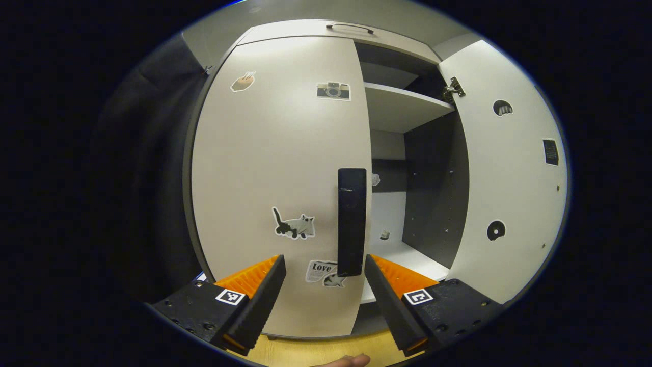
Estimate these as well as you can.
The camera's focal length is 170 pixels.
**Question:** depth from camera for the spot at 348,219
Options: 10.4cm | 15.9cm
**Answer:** 15.9cm

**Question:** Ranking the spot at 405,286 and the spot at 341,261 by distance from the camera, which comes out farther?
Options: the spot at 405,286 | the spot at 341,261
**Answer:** the spot at 341,261

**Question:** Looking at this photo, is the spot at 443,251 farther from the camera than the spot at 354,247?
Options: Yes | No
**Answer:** Yes

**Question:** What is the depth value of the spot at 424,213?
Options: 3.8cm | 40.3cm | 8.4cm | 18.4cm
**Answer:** 40.3cm

